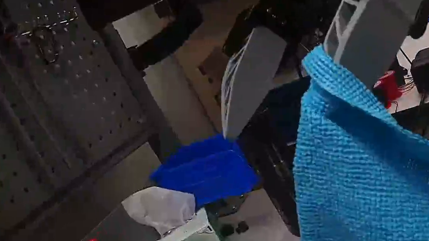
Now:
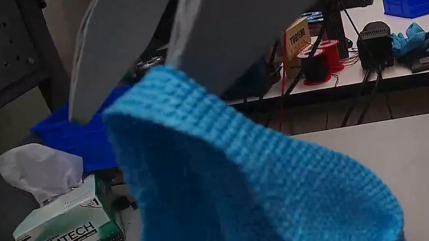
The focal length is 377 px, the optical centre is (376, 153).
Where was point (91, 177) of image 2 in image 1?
[202, 210]
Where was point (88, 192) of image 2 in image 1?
[202, 222]
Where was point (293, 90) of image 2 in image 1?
hidden
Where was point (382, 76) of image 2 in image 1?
out of view
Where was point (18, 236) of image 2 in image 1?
out of view
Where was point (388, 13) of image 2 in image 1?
out of view
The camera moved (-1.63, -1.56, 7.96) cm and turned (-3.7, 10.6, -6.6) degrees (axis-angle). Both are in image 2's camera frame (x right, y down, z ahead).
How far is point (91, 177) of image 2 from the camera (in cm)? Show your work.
Match in image 1: (202, 210)
Lens distortion: too large to triangulate
Depth: about 46.7 cm
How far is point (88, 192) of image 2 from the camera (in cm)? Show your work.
Match in image 1: (202, 222)
Lens distortion: too large to triangulate
Depth: about 43.5 cm
